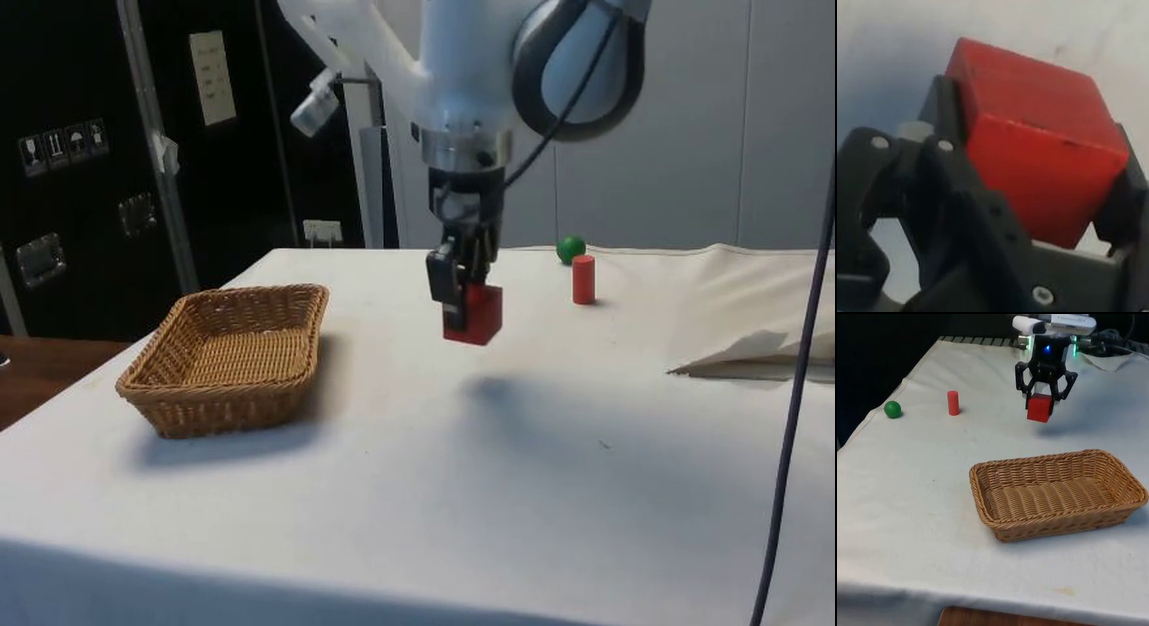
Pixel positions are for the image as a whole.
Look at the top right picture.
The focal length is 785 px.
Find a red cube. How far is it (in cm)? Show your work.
Location: (1035, 153)
Endpoints: (965, 125), (1118, 176)
Size in the image = sqrt((1118 - 965)^2 + (176 - 125)^2) = 161 px
True size: about 4.2 cm
Distance = focal length * true size / size in the image = 785 * 4.2 / 161 = 20.5 cm
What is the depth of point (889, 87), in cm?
32.0
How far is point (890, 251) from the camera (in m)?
0.37
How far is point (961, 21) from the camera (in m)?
0.31
